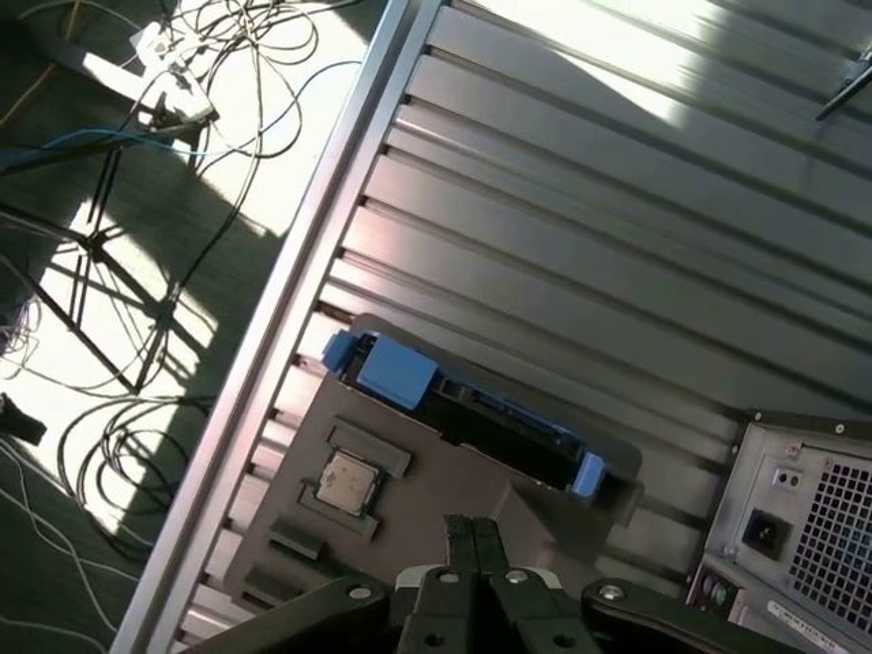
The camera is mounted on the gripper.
(1) I'm curious how wide the processor chip is.
Solution: 0.035 m
